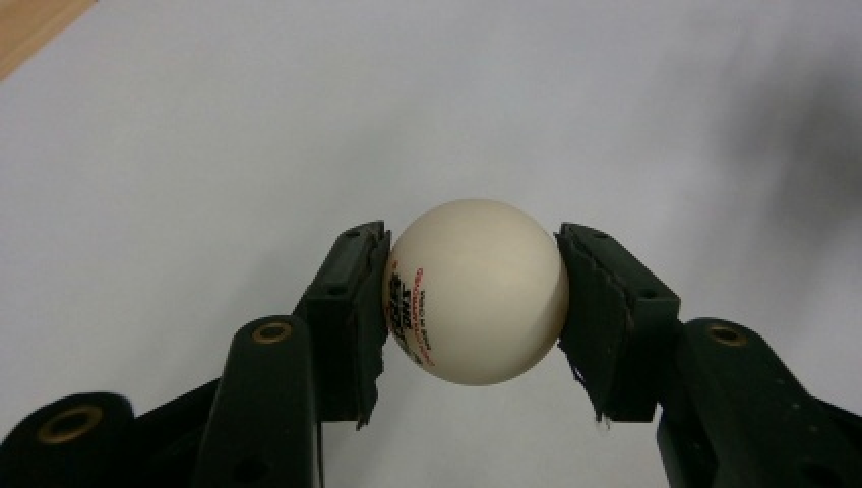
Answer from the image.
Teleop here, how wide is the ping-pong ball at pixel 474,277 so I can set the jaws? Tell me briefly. It measures about 0.033 m.
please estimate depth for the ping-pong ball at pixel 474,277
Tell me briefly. 0.073 m.
